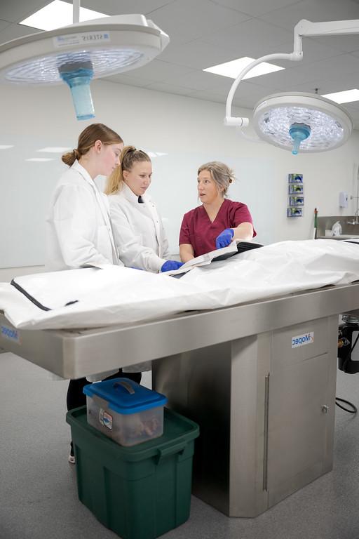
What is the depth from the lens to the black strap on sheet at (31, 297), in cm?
132.8
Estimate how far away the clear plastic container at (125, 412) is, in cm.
161.6
